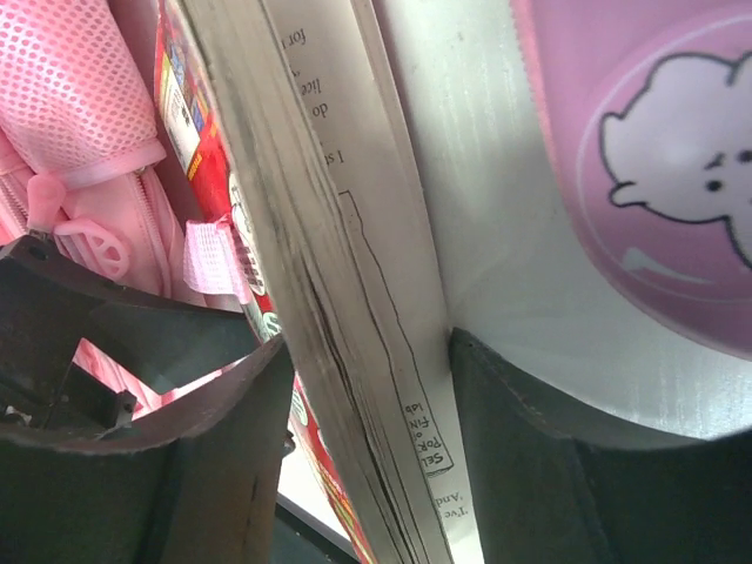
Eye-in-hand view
Verify: TCP axis passes within 2 centimetres of the pages at x=342, y=270. Write 1 for yes and 0 for no. 0
